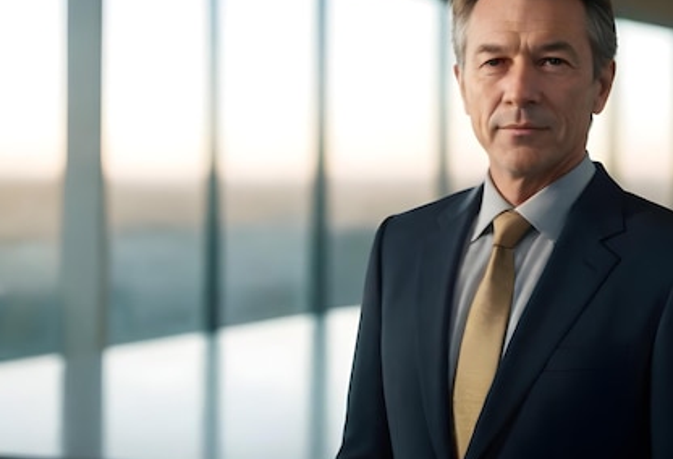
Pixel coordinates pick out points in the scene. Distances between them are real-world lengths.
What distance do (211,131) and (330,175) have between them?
1.77m

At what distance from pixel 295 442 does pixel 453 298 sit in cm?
331

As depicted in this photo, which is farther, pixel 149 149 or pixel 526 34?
pixel 149 149

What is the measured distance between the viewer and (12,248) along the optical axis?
10926 mm

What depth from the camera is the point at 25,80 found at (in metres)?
10.8

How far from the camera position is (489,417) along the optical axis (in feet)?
5.04

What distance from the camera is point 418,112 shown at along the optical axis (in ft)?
46.3

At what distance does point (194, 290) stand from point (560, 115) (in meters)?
10.7

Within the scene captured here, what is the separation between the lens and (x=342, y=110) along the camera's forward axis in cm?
1340

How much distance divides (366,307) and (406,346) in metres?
0.15

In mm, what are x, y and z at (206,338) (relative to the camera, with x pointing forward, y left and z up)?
(10772, 1101, -923)

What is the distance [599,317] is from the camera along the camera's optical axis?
152 centimetres

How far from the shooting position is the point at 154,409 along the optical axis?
569cm

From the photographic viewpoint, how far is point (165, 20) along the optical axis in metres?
11.6

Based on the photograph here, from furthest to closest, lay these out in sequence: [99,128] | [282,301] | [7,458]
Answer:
[282,301]
[99,128]
[7,458]

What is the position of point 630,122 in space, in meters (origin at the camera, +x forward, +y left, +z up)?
(16.10, -3.71, 1.36)

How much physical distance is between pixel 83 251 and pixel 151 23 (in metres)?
2.17

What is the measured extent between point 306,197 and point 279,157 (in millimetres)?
594

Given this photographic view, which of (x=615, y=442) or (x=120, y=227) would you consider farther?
(x=120, y=227)

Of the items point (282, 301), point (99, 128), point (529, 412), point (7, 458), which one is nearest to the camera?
point (529, 412)

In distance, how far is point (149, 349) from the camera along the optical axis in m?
8.99

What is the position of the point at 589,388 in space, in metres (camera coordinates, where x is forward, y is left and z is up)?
(1.52, -0.30, -0.19)
